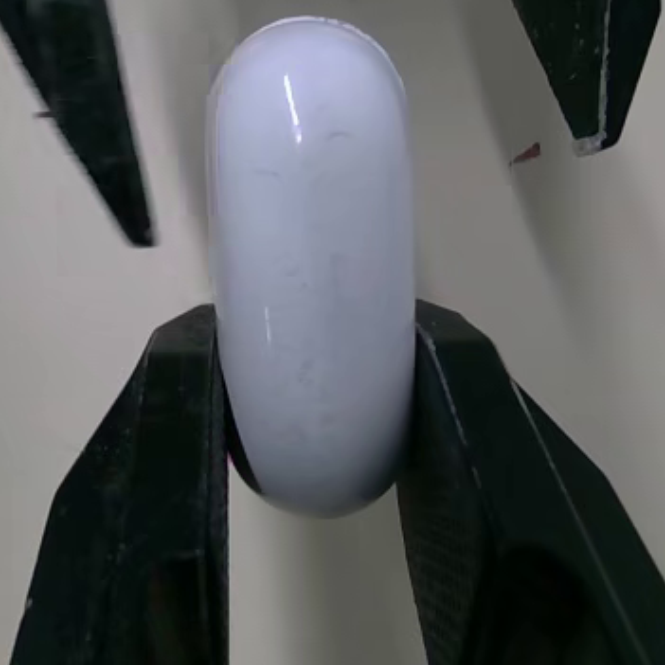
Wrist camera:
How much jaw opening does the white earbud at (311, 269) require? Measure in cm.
2.0 cm

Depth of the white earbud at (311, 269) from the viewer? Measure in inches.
2.7 in

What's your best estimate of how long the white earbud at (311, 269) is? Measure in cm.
4.9 cm

